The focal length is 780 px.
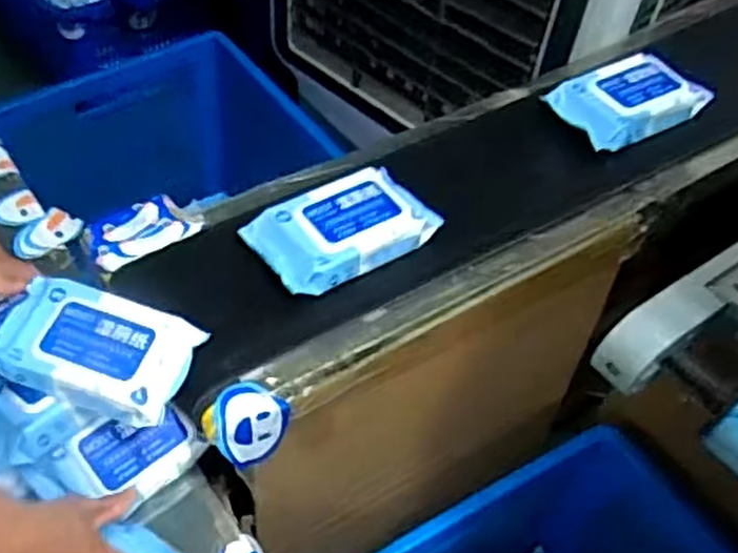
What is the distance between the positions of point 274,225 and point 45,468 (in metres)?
0.326

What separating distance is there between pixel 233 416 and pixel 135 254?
22.4cm

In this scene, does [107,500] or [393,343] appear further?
[393,343]

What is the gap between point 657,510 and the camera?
1.134 metres

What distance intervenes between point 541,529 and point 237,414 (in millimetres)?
798

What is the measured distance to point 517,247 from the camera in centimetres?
84.0

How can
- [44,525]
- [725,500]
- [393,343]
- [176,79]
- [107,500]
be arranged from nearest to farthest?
[44,525], [107,500], [393,343], [725,500], [176,79]

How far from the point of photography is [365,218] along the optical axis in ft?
2.645

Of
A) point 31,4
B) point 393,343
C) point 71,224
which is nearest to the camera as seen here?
point 393,343

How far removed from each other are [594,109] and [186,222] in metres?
0.494

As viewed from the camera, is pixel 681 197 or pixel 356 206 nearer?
pixel 356 206

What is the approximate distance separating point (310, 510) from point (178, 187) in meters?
0.949

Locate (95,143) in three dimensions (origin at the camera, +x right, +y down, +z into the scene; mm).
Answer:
(-584, -283, 1640)

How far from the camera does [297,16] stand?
151.0 centimetres

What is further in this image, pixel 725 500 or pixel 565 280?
pixel 725 500

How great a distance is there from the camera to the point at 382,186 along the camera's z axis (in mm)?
841

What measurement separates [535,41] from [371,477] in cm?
69.3

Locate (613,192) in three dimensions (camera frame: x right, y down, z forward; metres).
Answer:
(0.272, -0.091, 0.937)

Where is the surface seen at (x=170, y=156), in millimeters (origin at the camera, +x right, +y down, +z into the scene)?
(-429, -257, 1668)

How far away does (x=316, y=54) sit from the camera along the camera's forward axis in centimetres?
153.7

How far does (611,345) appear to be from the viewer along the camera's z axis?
0.691 metres

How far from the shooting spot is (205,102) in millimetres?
1643

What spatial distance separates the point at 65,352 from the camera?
26.09 inches
